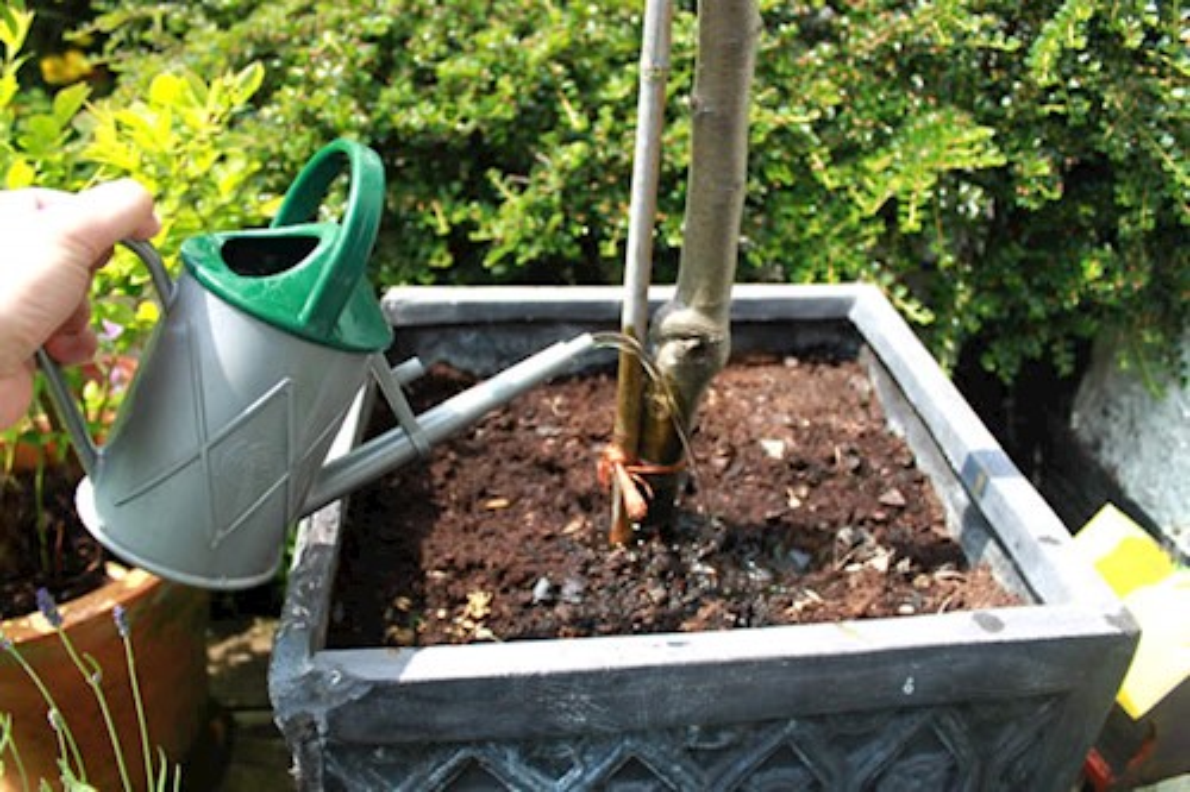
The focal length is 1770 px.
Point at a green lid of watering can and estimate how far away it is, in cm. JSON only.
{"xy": [305, 258], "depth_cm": 94.8}
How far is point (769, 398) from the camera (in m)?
1.279
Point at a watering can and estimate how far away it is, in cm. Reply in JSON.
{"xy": [262, 388], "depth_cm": 89.5}
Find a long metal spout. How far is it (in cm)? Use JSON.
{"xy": [441, 422], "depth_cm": 99.9}
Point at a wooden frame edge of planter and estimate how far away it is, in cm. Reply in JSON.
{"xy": [677, 657], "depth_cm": 92.5}
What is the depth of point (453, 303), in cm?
125.2
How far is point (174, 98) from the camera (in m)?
1.142
